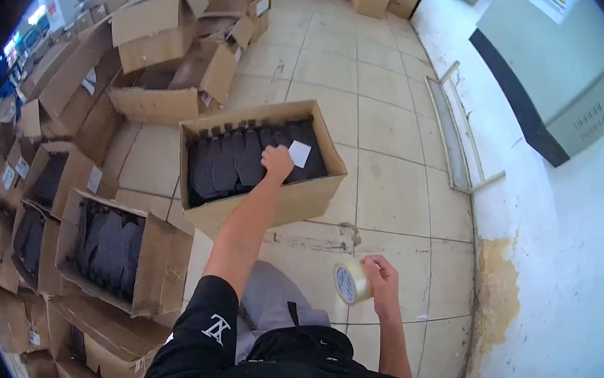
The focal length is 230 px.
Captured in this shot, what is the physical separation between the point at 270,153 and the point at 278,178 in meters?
0.123

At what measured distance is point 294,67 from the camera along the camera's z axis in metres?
1.262

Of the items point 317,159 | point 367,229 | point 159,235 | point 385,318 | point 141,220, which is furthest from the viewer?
point 367,229

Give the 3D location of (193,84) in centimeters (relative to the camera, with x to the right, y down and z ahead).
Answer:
(-47.1, -45.6, 82.0)

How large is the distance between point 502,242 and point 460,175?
466mm

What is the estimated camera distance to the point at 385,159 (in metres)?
1.082

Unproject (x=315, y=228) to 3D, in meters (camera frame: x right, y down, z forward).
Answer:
(0.054, 0.157, 0.897)

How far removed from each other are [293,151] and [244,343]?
57.2cm

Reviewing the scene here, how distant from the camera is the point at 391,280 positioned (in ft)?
1.297

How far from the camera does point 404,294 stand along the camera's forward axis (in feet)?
2.703

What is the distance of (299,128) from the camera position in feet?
2.423

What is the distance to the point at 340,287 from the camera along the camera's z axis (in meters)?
0.472

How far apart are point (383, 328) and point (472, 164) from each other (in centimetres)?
119.2

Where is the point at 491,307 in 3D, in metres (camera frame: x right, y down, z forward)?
(0.946, 0.574, 0.710)

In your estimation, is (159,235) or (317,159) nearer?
(159,235)

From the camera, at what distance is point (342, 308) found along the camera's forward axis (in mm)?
782

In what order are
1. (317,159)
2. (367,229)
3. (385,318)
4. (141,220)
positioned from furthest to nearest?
1. (367,229)
2. (317,159)
3. (141,220)
4. (385,318)

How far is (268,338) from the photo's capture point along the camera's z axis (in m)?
0.456

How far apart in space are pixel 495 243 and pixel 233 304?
1199 mm

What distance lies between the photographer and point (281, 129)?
0.719m

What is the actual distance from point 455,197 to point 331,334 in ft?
3.359

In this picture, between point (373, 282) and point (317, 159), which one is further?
point (317, 159)
